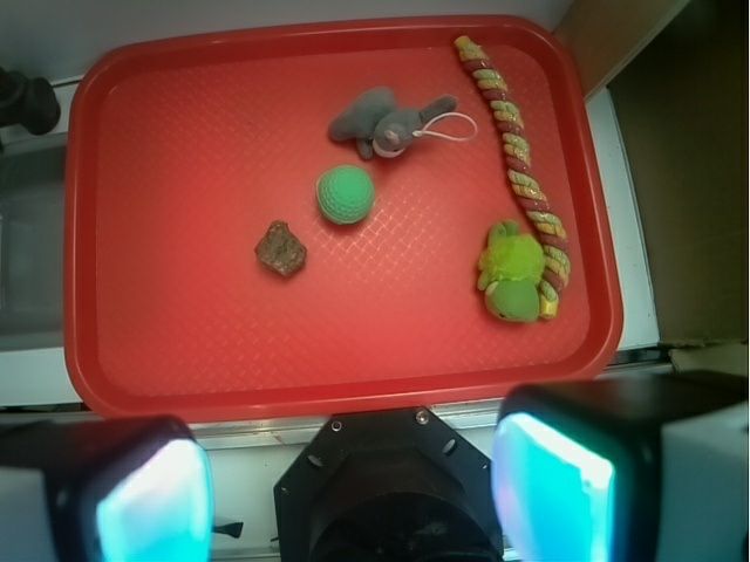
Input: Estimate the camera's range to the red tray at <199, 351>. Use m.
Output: It's roughly 0.288 m from the lens.
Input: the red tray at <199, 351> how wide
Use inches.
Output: 16.4 in or so.
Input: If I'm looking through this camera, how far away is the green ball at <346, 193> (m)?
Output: Close to 0.263 m.
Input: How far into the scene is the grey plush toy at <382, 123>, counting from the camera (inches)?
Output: Its depth is about 10.5 in.
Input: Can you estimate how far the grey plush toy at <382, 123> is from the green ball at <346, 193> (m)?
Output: Estimated: 0.057 m.
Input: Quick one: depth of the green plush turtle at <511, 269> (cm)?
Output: Estimated at 26.5 cm.
